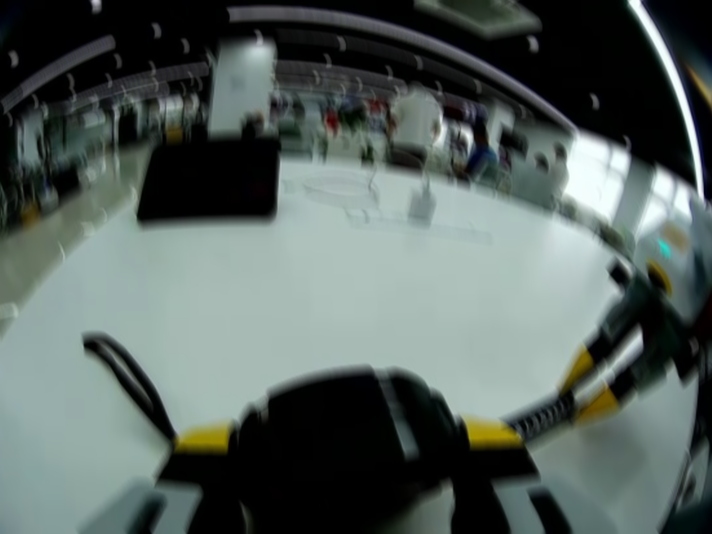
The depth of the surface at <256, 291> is 240 mm.
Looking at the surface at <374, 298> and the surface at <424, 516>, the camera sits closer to the surface at <424, 516>.
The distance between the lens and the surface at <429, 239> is 426 mm.
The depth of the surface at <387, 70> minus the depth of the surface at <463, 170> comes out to 2375 mm.
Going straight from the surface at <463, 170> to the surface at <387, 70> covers 4370 mm.
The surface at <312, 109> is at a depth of 5266 mm.
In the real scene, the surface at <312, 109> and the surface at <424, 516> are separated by 6378 mm, point to point.
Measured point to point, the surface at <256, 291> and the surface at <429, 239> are 286 mm apart.
